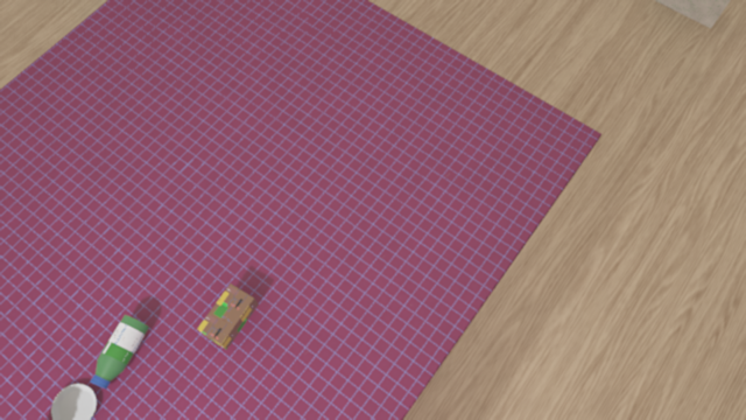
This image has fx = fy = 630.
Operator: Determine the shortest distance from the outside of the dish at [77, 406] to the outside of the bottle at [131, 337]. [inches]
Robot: 0.4
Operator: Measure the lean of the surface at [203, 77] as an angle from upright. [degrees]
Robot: 90
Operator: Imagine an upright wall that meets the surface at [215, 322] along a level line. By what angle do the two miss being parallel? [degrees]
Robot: 90
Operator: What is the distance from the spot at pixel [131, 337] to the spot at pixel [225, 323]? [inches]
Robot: 6.5
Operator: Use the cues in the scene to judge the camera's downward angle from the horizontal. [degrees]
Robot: 65
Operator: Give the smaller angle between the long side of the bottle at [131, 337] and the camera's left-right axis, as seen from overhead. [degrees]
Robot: 67
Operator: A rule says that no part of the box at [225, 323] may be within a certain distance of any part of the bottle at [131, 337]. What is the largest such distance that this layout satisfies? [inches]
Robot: 3.7
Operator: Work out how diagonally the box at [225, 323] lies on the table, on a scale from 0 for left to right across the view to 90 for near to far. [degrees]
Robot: 59
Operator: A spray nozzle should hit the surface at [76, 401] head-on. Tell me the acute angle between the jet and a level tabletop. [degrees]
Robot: 90
